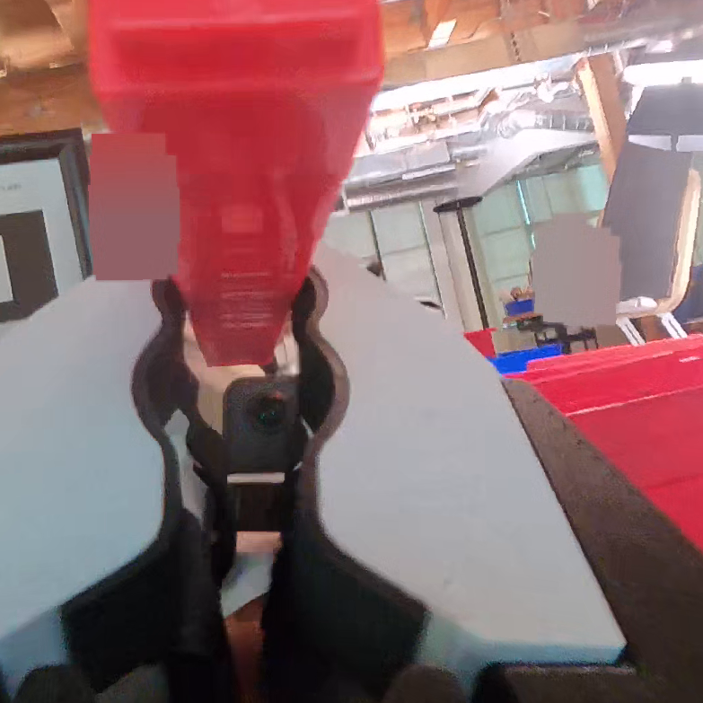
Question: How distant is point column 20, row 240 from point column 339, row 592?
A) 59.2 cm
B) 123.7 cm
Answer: A) 59.2 cm

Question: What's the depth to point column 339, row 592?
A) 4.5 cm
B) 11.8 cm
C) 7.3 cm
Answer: C) 7.3 cm

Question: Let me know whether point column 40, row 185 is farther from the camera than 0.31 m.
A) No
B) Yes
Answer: B) Yes

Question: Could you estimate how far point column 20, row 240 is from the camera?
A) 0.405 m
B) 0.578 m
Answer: B) 0.578 m

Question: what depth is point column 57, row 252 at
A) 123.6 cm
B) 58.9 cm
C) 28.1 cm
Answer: B) 58.9 cm

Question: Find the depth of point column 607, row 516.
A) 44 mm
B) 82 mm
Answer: B) 82 mm

